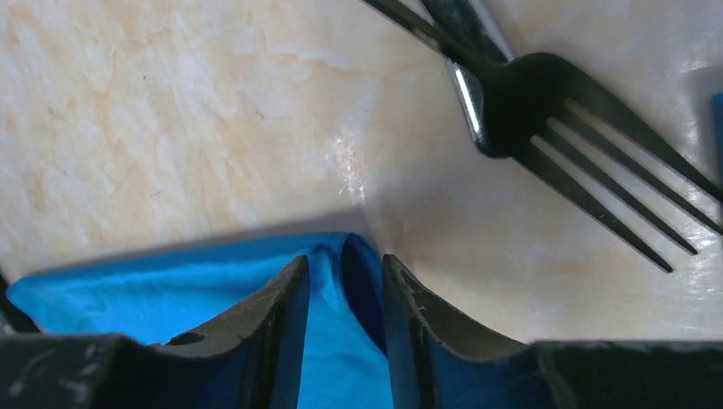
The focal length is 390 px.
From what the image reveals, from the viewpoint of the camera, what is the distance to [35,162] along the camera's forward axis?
0.962ft

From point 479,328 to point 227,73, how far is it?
14.0cm

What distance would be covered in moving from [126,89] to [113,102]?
1.7 cm

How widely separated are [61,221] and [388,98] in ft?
1.049

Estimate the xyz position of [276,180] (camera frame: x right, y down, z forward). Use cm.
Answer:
(-3.8, -1.0, 17.2)

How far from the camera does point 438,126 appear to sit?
12.6 centimetres

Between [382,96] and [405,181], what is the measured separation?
31 mm

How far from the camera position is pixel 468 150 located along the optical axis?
124mm

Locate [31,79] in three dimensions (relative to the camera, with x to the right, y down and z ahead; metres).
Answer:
(-0.214, -0.081, 0.245)

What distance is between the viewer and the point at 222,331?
0.249 ft

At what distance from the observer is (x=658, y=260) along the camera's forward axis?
0.360 feet

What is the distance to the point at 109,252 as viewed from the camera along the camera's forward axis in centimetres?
29.0

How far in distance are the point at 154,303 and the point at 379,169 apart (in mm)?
216

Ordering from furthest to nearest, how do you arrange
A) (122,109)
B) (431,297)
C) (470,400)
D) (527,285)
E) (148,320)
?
(148,320), (122,109), (527,285), (431,297), (470,400)

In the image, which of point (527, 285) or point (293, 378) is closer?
point (293, 378)

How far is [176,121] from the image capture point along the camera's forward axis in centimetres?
19.0

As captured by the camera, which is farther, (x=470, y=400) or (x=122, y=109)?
(x=122, y=109)

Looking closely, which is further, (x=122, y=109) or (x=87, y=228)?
(x=87, y=228)

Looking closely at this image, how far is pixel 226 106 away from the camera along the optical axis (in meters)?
0.169

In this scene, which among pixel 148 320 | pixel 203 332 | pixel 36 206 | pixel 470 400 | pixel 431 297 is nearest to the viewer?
pixel 470 400

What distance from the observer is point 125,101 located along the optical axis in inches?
8.03

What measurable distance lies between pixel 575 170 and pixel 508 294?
5.1cm

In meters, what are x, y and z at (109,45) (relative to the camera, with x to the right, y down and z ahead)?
(-0.128, -0.080, 0.193)
